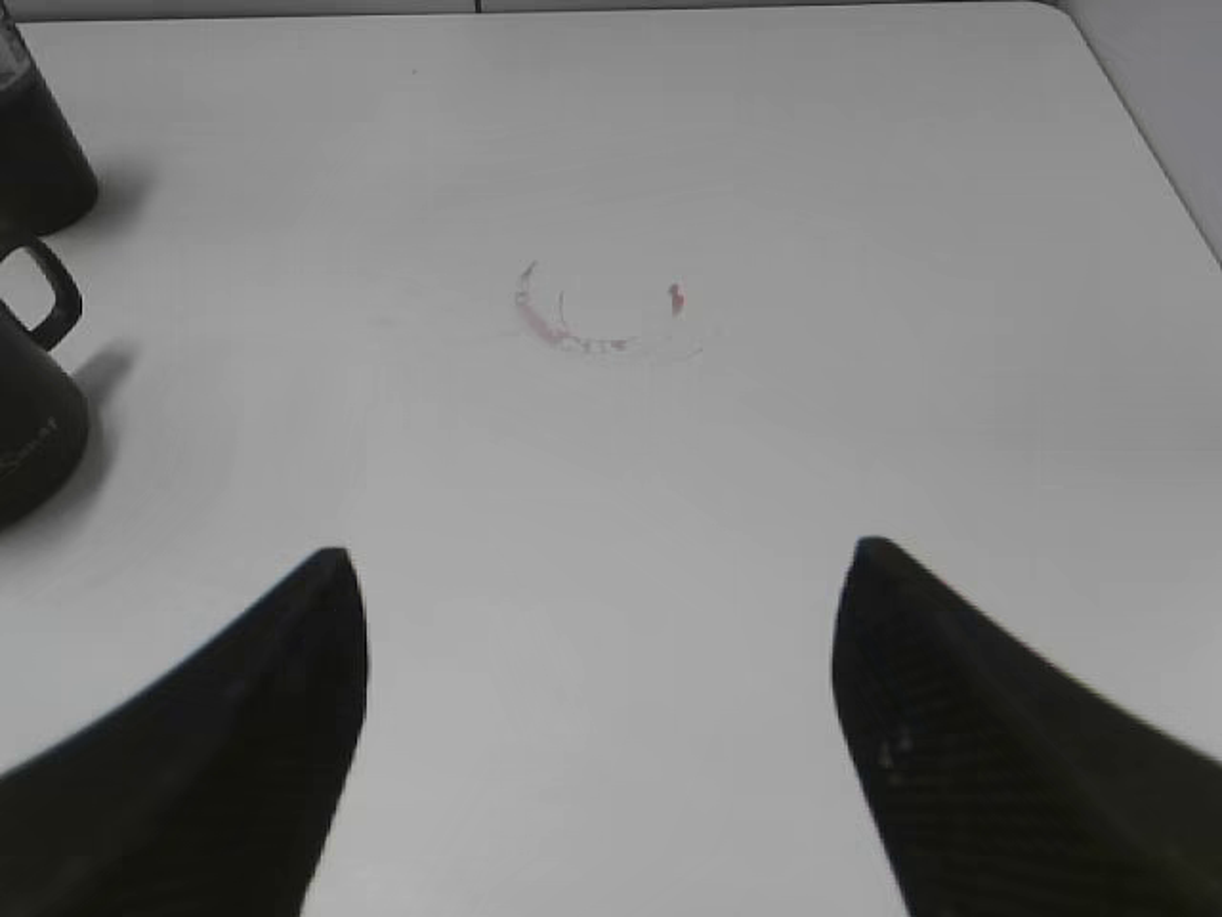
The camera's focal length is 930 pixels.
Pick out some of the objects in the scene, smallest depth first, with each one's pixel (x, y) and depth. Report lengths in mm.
black mug: [44, 421], 372 mm
black cylindrical container: [48, 182], 479 mm

